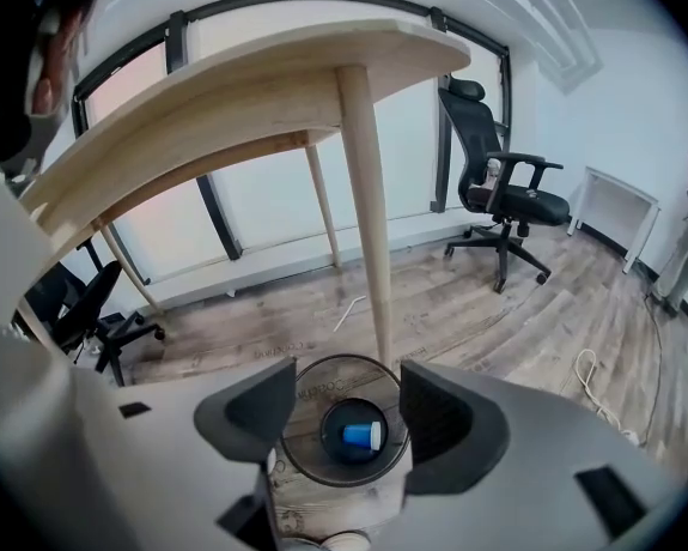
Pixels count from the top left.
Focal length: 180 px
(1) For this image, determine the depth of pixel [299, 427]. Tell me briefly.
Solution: In camera coordinates, pixel [299, 427] has a depth of 0.439m.
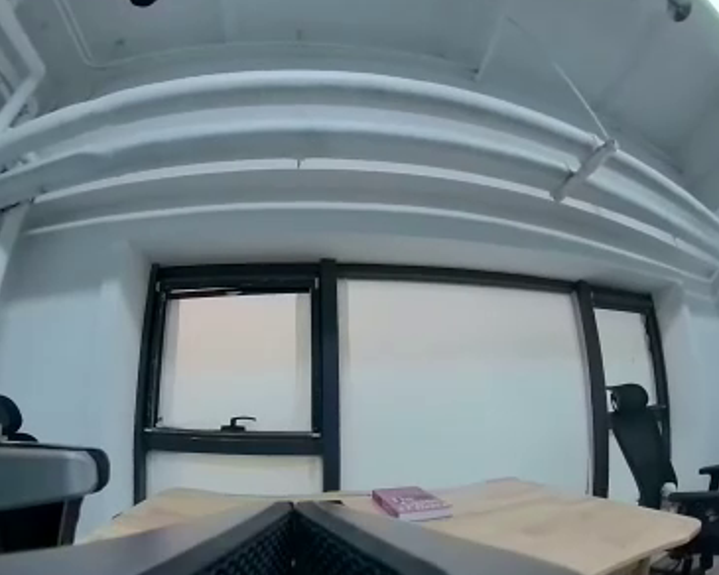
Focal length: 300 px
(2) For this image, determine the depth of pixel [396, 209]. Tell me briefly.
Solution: In camera coordinates, pixel [396, 209] has a depth of 1.412m.
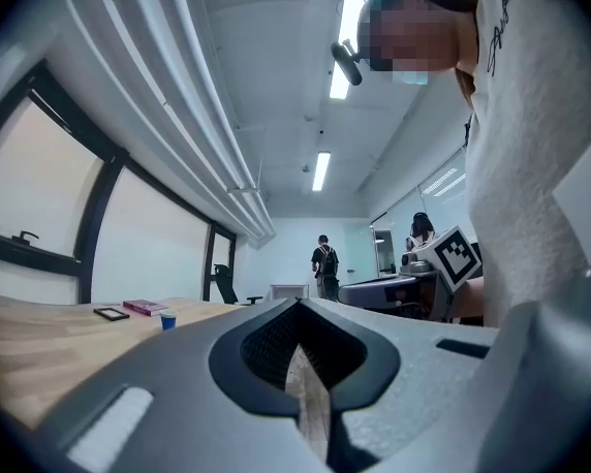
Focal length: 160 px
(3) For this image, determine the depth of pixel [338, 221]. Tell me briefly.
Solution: In camera coordinates, pixel [338, 221] has a depth of 4.299m.
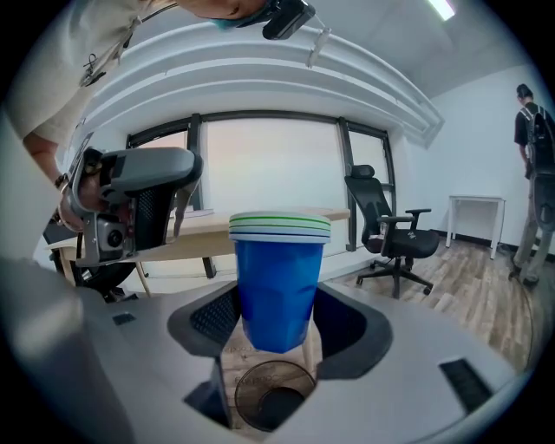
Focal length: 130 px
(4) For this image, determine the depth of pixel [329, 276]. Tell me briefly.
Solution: In camera coordinates, pixel [329, 276] has a depth of 1.148m.
